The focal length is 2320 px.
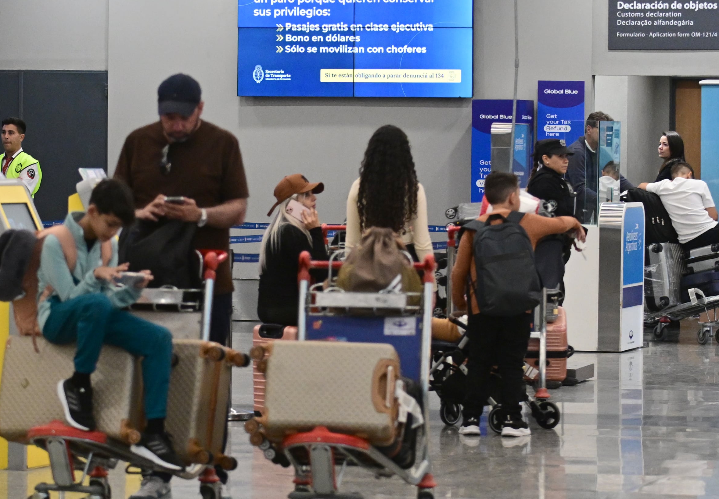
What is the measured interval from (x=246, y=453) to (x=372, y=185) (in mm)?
1635

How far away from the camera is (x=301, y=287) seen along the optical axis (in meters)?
8.99

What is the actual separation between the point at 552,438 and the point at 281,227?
71.5 inches

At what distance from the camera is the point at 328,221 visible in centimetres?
2662

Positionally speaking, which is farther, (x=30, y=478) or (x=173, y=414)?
(x=30, y=478)

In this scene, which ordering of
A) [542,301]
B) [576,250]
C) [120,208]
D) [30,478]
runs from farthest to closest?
1. [576,250]
2. [542,301]
3. [30,478]
4. [120,208]

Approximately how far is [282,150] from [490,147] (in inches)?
98.4

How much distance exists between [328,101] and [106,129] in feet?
8.95

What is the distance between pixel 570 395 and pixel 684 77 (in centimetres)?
1188

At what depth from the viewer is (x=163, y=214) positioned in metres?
8.55

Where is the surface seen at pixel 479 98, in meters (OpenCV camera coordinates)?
(1.34, -1.69, 25.82)

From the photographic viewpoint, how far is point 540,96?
25.5 meters

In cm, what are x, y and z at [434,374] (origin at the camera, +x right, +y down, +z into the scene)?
(43, 72, 1326)

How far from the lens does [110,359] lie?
821cm

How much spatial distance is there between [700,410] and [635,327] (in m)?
6.14

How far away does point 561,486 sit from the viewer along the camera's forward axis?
32.7 ft

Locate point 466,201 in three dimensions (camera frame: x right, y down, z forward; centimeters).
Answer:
(121, -54, 2629)

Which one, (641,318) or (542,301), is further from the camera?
(641,318)

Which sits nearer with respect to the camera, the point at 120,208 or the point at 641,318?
the point at 120,208

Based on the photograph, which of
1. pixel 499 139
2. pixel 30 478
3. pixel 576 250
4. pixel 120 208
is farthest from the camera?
pixel 499 139

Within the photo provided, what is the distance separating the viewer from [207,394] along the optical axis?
8.48 metres

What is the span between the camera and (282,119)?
26.3 m

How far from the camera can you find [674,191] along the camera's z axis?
2089 centimetres
